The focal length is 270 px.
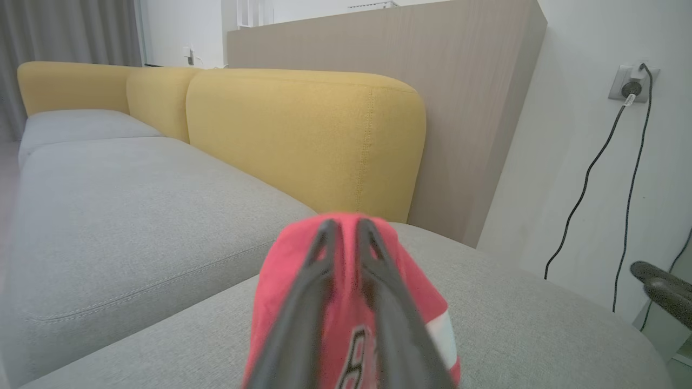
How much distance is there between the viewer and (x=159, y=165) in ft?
2.548

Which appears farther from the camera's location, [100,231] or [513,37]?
[513,37]

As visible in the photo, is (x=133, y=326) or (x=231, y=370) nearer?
(x=231, y=370)

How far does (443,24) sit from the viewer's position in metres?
0.705

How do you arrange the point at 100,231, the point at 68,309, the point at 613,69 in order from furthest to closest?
1. the point at 613,69
2. the point at 100,231
3. the point at 68,309

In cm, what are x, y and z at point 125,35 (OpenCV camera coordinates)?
(-216.0, -166.9, 244.8)

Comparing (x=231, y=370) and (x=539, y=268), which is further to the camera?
(x=539, y=268)

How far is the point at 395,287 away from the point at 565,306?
468mm

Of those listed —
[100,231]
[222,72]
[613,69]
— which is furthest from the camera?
[222,72]

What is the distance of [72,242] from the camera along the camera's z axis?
1.365 ft

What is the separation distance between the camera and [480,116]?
2.305 ft

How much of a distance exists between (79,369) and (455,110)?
86.5 centimetres

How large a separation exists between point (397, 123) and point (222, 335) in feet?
1.861

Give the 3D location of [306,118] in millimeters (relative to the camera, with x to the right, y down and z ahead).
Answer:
(-107, -234, 701)

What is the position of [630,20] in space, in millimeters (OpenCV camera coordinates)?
(744, -491, 636)

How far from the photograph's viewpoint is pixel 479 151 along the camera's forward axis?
72.9 cm

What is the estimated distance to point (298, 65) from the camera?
1128 mm

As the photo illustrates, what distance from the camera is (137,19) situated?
7.941 ft

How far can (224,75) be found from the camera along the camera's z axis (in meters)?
1.043

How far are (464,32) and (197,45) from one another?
1.731 m

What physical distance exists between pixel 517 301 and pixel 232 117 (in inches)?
39.46

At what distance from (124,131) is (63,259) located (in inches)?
45.86

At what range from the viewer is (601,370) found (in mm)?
287
